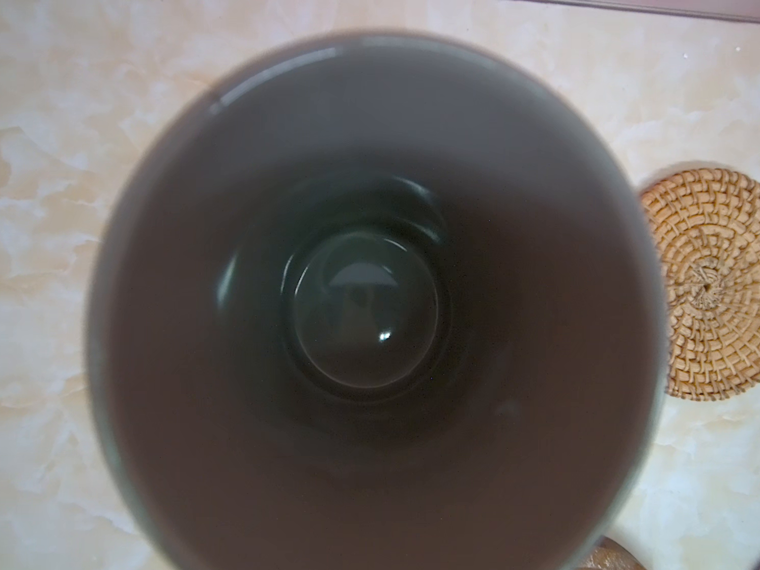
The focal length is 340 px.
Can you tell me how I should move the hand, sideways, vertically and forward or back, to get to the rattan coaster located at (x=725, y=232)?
right by 17.2 cm, up by 3.9 cm, forward by 10.3 cm

